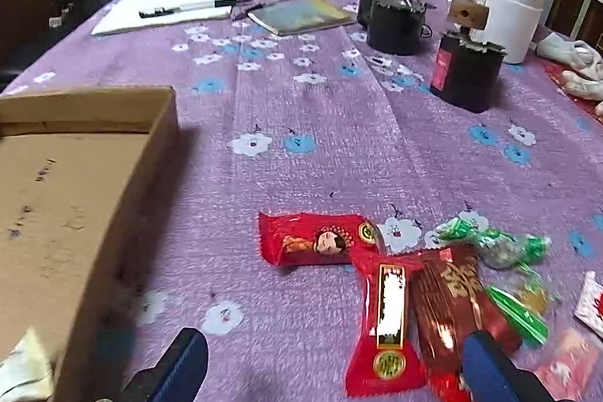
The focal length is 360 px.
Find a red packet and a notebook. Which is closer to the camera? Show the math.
Red packet: pixel (292, 238), depth ≈ 17.2 cm
Notebook: pixel (125, 14), depth ≈ 37.2 cm
Depths: 17.2 < 37.2
Answer: red packet
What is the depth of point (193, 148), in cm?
22.5
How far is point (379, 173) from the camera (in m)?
0.229
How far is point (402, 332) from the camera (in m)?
0.145
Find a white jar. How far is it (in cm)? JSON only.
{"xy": [516, 3], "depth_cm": 32.0}
